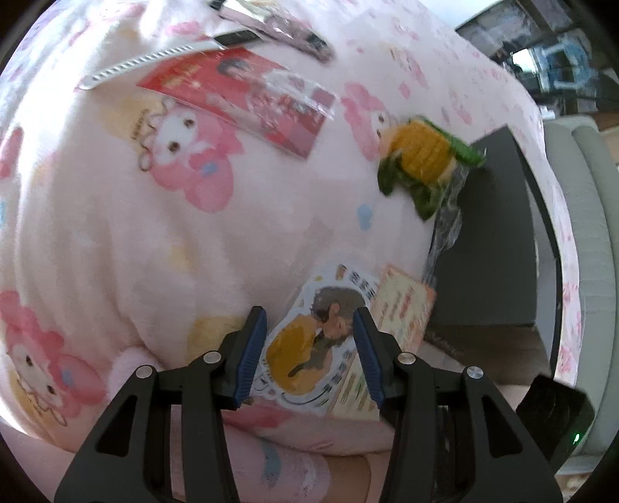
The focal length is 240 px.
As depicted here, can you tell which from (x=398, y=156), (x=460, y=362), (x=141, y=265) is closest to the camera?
(x=141, y=265)

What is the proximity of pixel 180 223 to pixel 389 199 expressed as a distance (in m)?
0.149

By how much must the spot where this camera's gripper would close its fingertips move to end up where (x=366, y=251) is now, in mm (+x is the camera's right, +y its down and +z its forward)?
(40, -35, 26)

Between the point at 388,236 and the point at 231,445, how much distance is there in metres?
0.176

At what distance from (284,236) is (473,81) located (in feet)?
2.496

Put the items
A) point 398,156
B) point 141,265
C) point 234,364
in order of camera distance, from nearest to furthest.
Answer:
point 234,364 → point 141,265 → point 398,156

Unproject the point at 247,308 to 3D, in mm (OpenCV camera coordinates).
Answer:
(-31, 29, 116)

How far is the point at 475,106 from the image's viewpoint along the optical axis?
1.188ft

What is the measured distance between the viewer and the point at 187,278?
0.104 meters

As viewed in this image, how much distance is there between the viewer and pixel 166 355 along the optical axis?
93 mm

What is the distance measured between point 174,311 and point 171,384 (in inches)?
1.67

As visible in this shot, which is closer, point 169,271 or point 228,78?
point 169,271

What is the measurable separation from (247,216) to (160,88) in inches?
4.26

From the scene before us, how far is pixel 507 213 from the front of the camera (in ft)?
0.452

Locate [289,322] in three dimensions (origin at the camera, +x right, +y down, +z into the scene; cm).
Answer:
(-1.0, 3.8, 12.2)

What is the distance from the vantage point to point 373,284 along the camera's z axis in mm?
143

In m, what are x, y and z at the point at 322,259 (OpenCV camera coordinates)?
(0.009, 0.005, 0.140)

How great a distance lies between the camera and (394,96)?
8.15 inches

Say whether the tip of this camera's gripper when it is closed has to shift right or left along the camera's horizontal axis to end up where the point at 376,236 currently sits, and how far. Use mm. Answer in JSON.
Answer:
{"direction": "right", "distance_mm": 49}

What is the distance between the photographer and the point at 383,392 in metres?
0.065

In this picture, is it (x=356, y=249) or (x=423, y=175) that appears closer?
(x=356, y=249)

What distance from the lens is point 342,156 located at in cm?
15.8

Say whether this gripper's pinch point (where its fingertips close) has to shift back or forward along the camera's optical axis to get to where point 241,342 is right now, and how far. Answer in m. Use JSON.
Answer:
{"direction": "back", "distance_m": 0.045}

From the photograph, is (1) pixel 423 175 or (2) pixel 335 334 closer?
(2) pixel 335 334

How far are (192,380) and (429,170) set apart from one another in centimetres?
20.9

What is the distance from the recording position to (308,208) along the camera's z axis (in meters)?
0.140

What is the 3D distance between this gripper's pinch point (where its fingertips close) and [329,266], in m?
0.030
